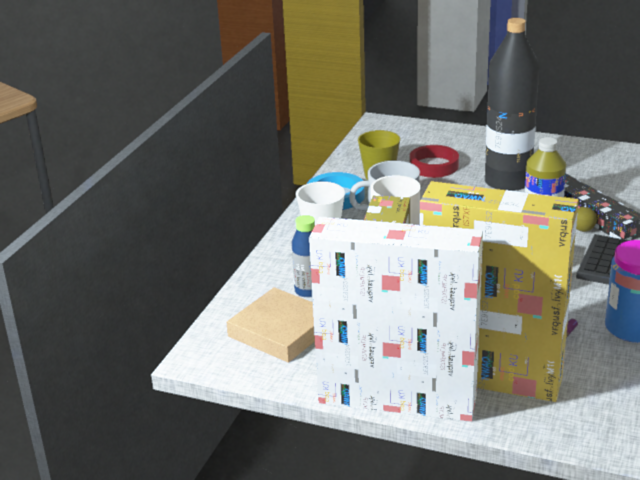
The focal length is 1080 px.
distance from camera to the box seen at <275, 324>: 1.6 m.
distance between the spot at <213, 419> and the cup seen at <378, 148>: 0.7 m.
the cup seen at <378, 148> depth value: 2.0 m.
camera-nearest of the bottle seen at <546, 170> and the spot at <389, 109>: The bottle seen at <546, 170>.
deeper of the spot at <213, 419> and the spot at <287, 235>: The spot at <213, 419>.
